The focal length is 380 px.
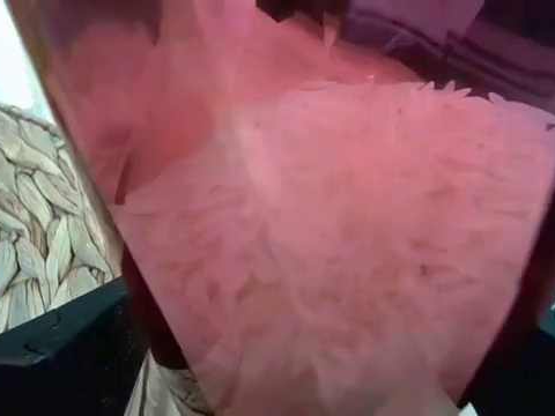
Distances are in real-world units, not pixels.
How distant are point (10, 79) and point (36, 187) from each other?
0.12 metres

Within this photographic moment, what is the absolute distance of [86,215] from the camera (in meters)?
0.18

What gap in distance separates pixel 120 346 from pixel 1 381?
1.27 inches

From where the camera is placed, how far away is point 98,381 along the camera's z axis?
72 millimetres

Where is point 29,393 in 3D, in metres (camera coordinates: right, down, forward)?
(-0.037, 0.028, 0.053)

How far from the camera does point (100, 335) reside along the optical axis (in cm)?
7.1

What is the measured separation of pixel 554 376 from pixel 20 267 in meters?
0.18

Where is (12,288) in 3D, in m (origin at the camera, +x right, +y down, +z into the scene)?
(-0.113, 0.034, 0.151)

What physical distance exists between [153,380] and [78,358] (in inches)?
3.35

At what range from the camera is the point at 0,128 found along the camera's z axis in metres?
0.21

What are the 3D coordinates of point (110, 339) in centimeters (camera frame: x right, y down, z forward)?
(-3.5, 2.7, 7.5)

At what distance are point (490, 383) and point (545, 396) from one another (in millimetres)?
12

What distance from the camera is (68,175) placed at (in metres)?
0.20

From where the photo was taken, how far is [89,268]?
0.528ft

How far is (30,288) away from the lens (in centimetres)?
15.1

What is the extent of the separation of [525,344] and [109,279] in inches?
5.88

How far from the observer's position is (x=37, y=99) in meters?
0.24

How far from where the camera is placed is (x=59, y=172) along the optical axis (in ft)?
0.64
